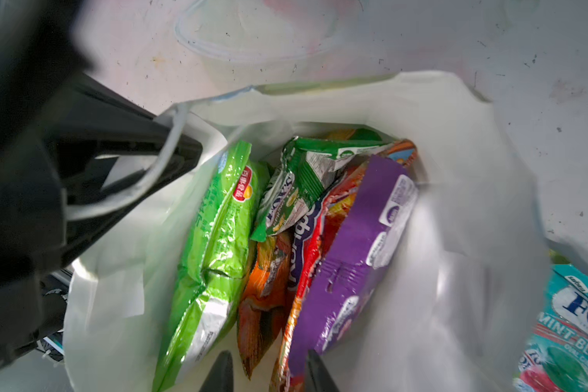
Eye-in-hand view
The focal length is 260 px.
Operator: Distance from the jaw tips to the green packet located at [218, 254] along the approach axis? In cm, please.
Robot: 8.5
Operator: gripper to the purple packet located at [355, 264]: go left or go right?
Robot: right
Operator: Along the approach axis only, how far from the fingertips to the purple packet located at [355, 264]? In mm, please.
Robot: 63
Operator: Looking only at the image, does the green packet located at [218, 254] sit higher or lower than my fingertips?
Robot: higher
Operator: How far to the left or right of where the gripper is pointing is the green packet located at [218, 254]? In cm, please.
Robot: 3.1 to the left
